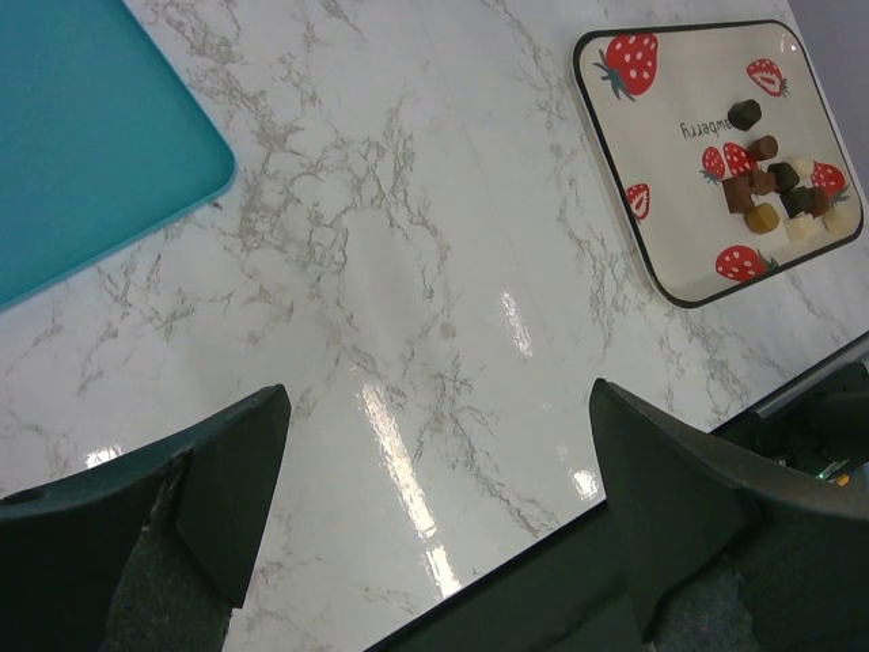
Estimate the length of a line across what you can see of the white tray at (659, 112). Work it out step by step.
Physical size ≈ 26.9 cm
Edge pixels: (675, 27), (769, 276)
Size in pixels = √((769 − 675)² + (276 − 27)²) = 266 px
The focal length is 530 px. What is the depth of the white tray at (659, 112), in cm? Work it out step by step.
Depth = focal length × physical size / size in pixels = 530 × 26.9 / 266 = 53.6 cm
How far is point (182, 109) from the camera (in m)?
0.338
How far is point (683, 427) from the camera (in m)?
0.107
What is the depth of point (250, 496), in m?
0.119
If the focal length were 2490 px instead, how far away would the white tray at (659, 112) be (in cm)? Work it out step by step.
Depth = focal length × physical size / size in pixels = 2490 × 26.9 / 266 = 251.8 cm
